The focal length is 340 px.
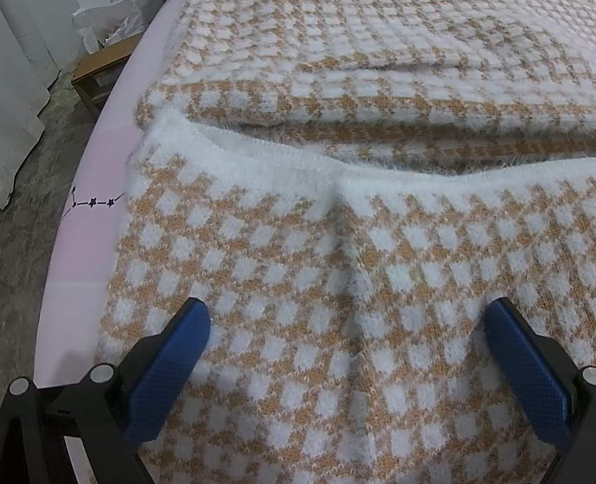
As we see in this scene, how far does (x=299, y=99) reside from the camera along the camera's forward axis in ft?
0.403

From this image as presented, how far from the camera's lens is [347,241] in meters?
0.106

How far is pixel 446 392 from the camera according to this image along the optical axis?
0.086 metres

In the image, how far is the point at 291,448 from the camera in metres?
0.090

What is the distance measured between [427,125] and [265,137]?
0.207 feet

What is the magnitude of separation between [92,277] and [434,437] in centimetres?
15.5

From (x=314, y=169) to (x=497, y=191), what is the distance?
0.066 m

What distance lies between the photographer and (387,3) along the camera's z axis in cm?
16.1

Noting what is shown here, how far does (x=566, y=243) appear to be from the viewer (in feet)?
0.294

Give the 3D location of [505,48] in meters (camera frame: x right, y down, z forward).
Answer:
(0.106, -0.100, 0.133)

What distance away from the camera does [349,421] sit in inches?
3.52

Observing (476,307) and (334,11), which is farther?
(334,11)

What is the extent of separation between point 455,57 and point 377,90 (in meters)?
0.054

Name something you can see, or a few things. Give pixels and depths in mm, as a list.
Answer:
- orange-and-white checked sweater (398,253): 101 mm
- pink sheet (86,237): 154 mm
- white hem (397,176): 113 mm

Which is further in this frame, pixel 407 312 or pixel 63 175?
pixel 63 175

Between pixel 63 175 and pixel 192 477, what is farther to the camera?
pixel 63 175

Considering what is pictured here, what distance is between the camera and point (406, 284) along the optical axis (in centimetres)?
9.8

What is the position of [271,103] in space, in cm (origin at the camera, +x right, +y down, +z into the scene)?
(-1.1, -5.2, 12.2)
